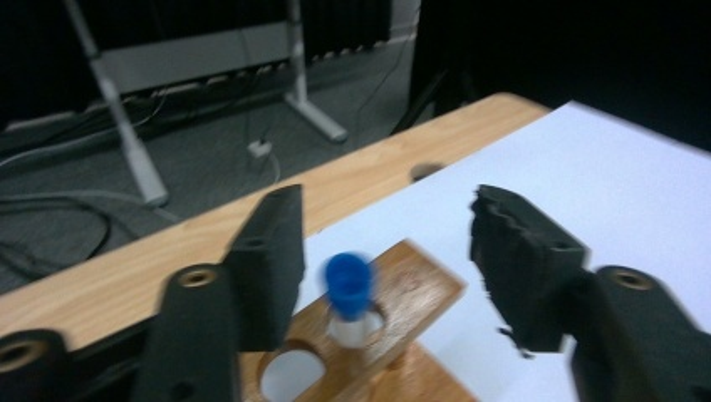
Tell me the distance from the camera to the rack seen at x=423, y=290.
Approximately 14.7 centimeters.
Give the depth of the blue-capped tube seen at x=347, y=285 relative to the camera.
Approximately 10.6 centimeters.
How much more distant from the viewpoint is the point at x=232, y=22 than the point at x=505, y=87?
Approximately 46.8 centimeters.
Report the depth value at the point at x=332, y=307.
Approximately 11.1 centimeters.
